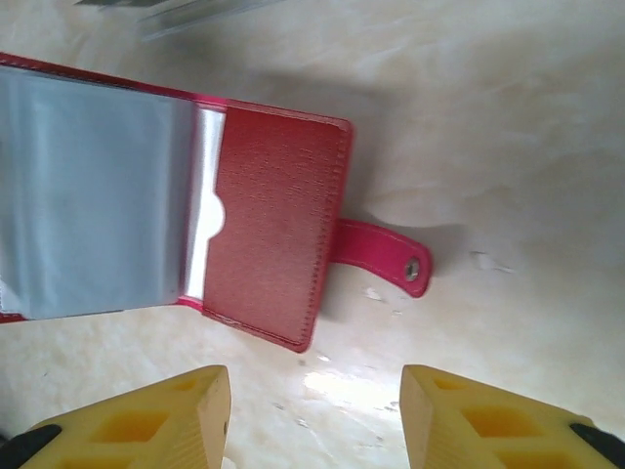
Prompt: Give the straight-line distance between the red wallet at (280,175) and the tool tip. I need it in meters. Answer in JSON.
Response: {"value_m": 0.091}

